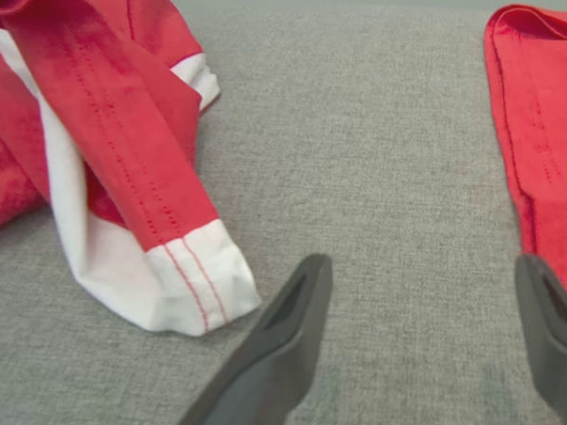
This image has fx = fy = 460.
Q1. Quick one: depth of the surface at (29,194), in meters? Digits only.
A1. 0.185

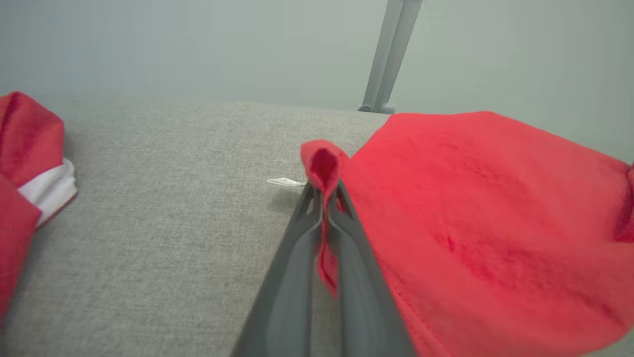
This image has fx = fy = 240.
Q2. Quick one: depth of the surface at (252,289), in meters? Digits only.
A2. 0.116

